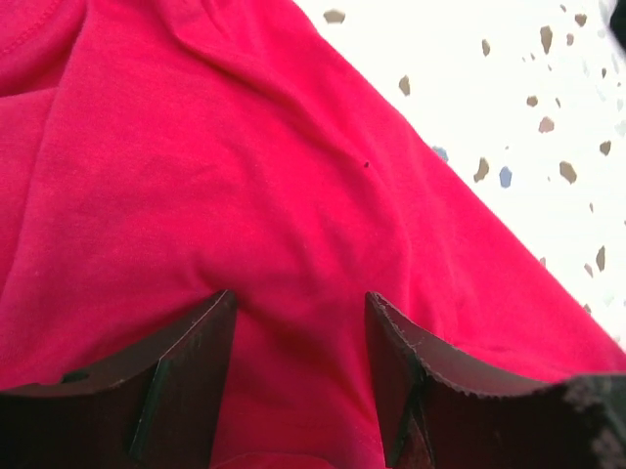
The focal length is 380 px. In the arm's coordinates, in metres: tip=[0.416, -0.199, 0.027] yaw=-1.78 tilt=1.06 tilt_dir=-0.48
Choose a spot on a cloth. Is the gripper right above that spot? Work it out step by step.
Cloth: pixel (194, 149)
Going straight down, the gripper lands at: (288, 300)
Offset right in the picture ≈ -0.040 m
Offset up in the picture ≈ 0.058 m
Picture right, in the arm's axes = (cos(yaw), sin(yaw)) = (cos(-1.78), sin(-1.78)) = (-0.208, -0.978)
Picture up, in the arm's axes = (-sin(yaw), cos(yaw)) = (0.978, -0.208)
Move = offset right × picture right + offset up × picture up = -0.040 × (-0.208, -0.978) + 0.058 × (0.978, -0.208) = (0.065, 0.027) m
Target = tip + move = (0.416, -0.199) + (0.065, 0.027) = (0.481, -0.172) m
Distance to move = √(0.065² + 0.027²) = 0.070 m
Lined up (within 0.02 m)? 0.070 ≥ 0.02, so no
